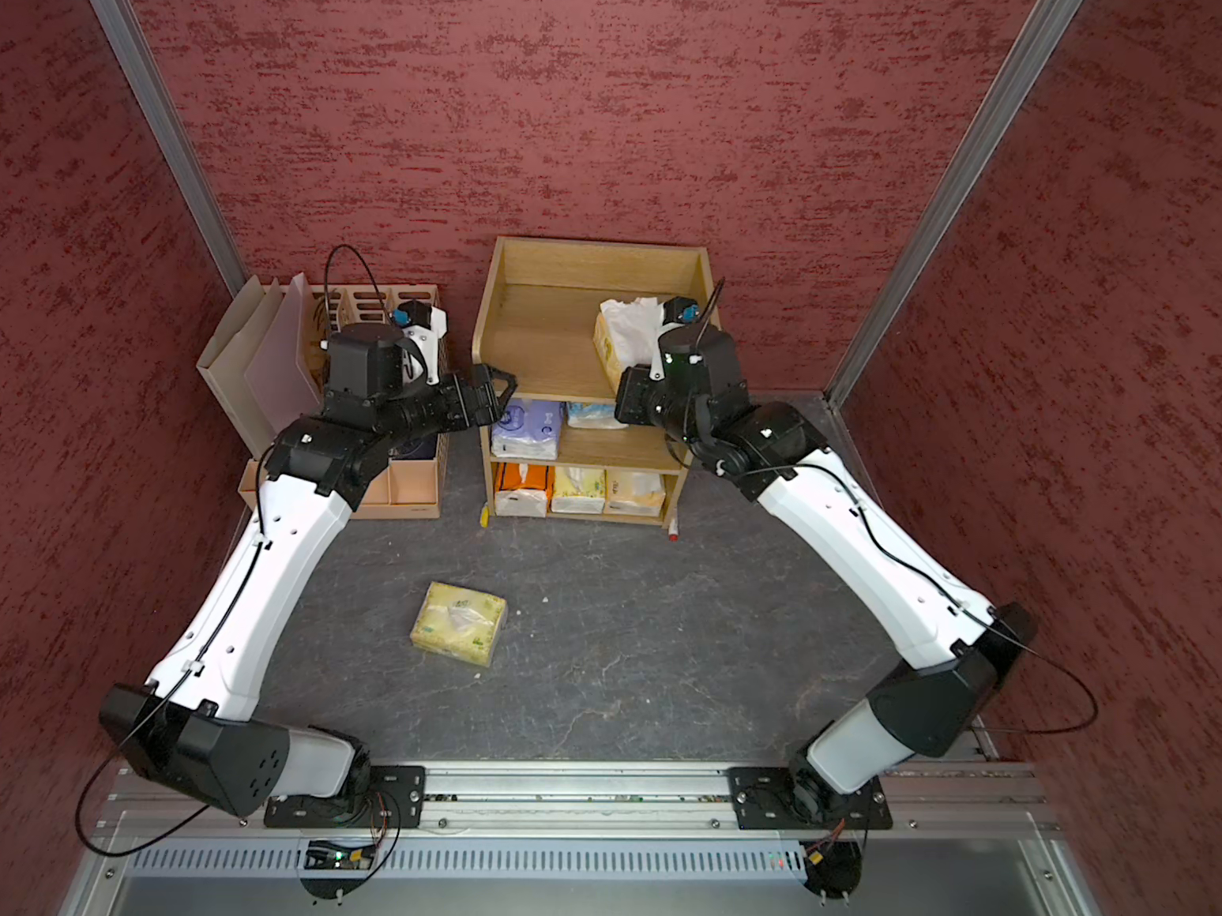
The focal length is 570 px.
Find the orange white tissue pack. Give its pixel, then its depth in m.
(526, 490), 0.969 m
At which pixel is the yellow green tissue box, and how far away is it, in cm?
(447, 616), 85.6 cm
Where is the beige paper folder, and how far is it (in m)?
(248, 327), 0.893 m
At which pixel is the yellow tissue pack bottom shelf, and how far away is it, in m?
(577, 490), 0.980 m
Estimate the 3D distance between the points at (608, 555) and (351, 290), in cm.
65.4
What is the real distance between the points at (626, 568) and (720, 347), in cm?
55.5
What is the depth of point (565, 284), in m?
0.937
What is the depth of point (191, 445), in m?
0.914
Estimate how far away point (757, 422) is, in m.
0.512
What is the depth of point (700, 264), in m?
0.861
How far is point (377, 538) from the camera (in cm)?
100.7
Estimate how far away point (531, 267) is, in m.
0.916
